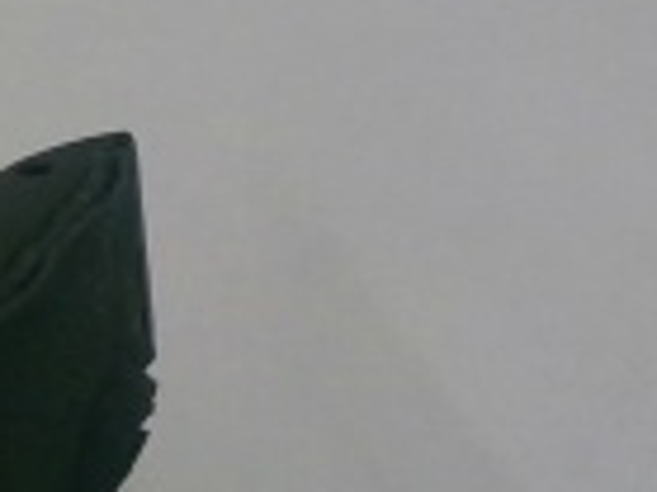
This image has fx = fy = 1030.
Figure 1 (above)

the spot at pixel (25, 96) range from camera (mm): 200
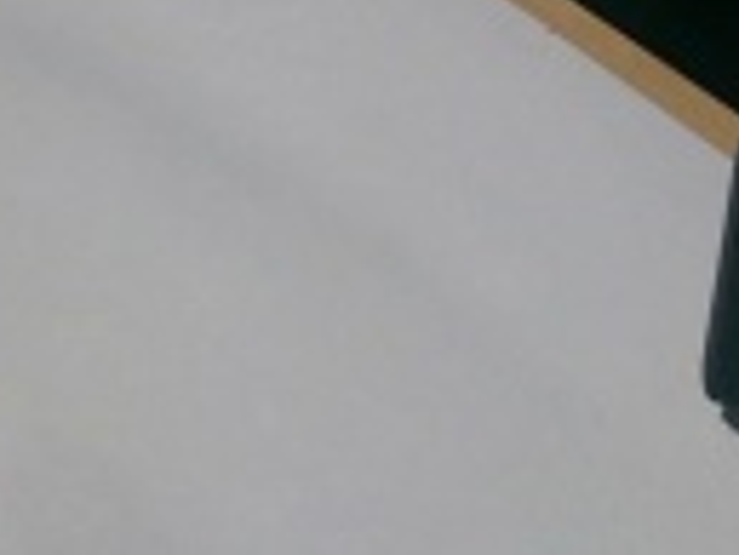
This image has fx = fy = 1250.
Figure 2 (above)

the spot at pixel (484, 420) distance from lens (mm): 291
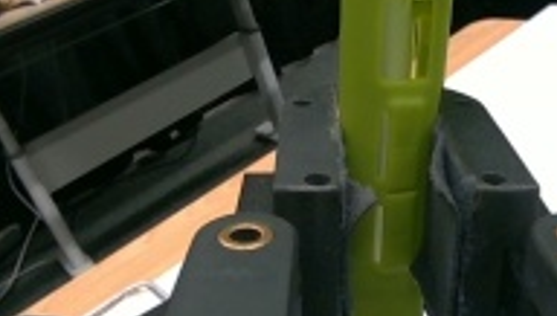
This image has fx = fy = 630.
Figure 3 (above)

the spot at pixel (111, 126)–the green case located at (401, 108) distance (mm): 1737
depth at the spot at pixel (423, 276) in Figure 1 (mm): 223
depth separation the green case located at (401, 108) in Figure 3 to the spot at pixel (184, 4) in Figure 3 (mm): 1946
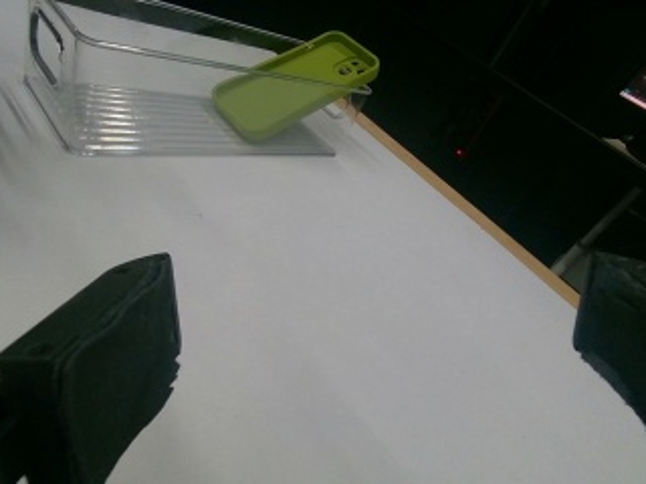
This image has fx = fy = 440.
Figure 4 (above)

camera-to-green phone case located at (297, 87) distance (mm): 365
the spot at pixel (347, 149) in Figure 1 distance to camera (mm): 235
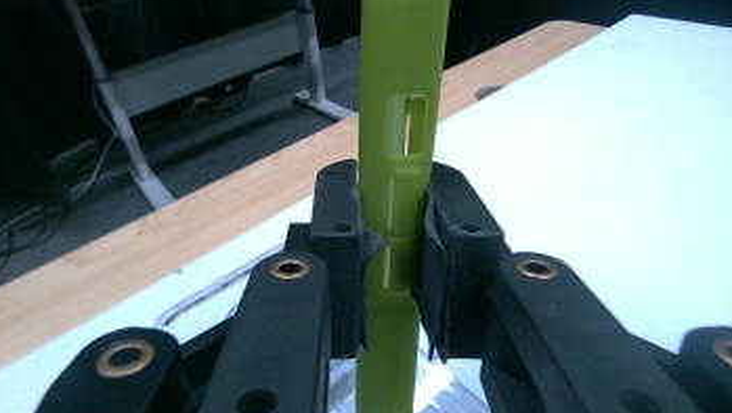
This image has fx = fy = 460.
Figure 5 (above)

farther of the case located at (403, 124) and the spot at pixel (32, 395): spot at pixel (32, 395)
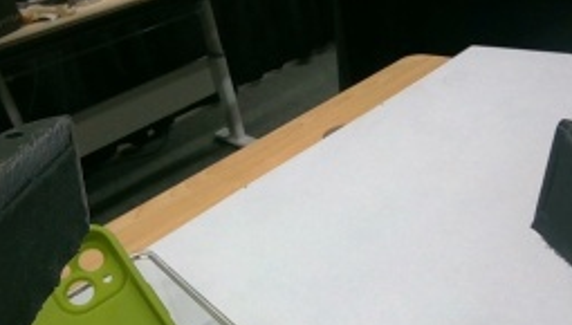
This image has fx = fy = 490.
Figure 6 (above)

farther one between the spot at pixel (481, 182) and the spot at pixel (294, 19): spot at pixel (294, 19)
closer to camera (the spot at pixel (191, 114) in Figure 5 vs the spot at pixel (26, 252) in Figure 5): spot at pixel (26, 252) in Figure 5
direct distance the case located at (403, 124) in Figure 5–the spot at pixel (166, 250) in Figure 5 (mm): 269
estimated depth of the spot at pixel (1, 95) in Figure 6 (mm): 1359
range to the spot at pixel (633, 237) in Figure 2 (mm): 385
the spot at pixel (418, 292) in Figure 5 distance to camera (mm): 101
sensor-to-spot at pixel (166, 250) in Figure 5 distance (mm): 314
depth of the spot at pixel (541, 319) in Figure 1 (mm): 233
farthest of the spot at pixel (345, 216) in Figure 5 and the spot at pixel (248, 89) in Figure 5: spot at pixel (248, 89) in Figure 5
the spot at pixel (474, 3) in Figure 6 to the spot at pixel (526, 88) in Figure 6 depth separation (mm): 695
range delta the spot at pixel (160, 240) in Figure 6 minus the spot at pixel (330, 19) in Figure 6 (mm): -2347
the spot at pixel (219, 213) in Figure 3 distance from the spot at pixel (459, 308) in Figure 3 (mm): 442
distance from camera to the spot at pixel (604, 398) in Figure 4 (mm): 320
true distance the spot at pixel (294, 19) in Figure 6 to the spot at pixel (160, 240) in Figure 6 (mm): 2348
